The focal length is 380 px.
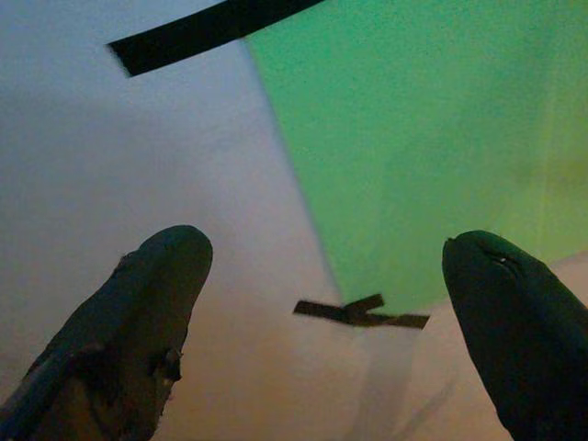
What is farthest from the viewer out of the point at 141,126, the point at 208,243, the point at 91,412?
the point at 141,126

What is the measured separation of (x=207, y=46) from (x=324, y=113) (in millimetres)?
68

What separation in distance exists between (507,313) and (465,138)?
0.178m

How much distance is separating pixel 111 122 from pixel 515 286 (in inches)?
7.44

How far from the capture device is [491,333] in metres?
0.077

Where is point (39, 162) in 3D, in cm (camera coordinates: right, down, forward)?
(-13.4, -3.0, 19.3)

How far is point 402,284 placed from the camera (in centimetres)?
29.0

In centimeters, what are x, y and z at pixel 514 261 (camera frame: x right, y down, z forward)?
(4.5, 0.9, 7.7)

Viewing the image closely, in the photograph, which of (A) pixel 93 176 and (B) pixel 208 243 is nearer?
(B) pixel 208 243

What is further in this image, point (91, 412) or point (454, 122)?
point (454, 122)

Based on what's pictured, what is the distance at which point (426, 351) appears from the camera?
0.350m

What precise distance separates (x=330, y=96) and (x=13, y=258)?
20.8 cm

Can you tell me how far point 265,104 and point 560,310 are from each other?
6.47 inches

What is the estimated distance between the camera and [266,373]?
32.8 cm

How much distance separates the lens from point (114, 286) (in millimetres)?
70

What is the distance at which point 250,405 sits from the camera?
0.351 metres

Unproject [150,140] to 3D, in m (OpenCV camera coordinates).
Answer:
(-0.077, -0.042, 0.196)

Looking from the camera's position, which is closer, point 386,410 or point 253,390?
point 253,390

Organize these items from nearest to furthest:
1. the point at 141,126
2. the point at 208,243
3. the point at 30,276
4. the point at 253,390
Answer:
the point at 208,243 < the point at 141,126 < the point at 30,276 < the point at 253,390

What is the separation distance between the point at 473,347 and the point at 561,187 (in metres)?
0.235

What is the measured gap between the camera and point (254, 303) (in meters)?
0.276

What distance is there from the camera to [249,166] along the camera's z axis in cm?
21.4

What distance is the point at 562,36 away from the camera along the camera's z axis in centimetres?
19.9
